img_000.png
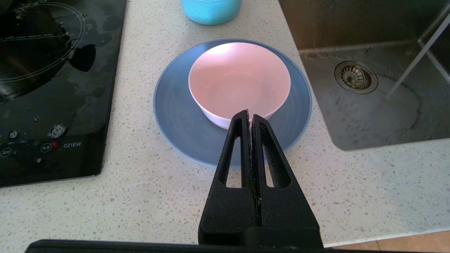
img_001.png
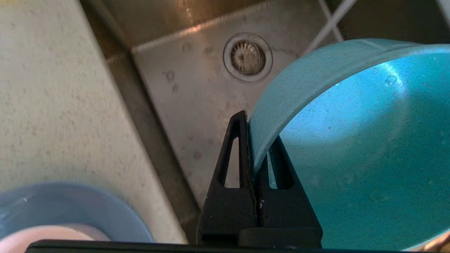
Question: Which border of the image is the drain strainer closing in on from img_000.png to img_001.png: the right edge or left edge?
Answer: left edge

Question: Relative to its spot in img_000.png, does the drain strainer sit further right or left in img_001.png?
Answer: left

